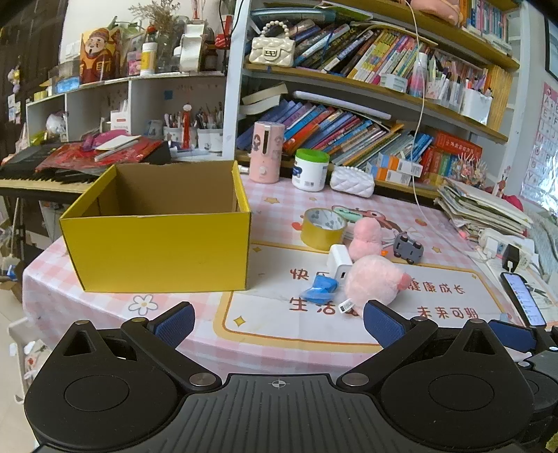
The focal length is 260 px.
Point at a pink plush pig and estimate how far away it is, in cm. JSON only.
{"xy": [375, 277], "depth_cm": 30.1}
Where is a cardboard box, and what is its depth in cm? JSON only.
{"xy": [171, 227], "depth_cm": 27.0}
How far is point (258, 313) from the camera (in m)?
0.319
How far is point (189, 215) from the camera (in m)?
0.269
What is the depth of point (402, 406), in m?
0.047
